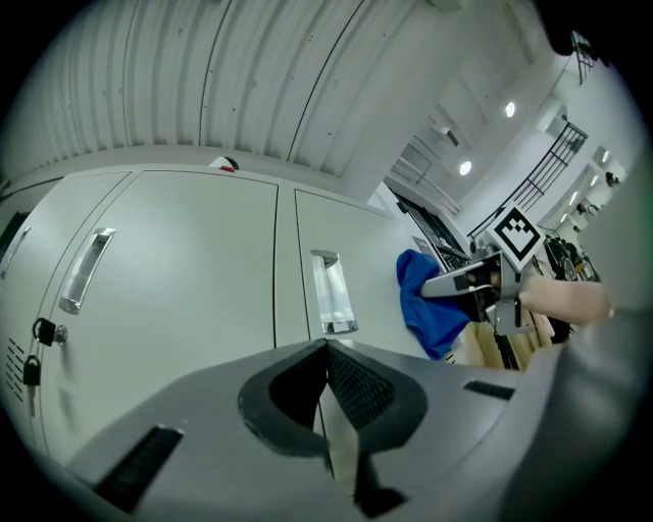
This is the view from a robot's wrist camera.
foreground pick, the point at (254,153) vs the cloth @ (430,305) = the cloth @ (430,305)
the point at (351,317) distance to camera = 6.4 in
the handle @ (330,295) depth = 6.7 in
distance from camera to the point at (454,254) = 119.6 in
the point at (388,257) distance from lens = 10.3 in
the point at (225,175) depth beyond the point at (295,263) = 1.7 in
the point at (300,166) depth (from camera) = 46.0 in
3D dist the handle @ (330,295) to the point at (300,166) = 52.3 in
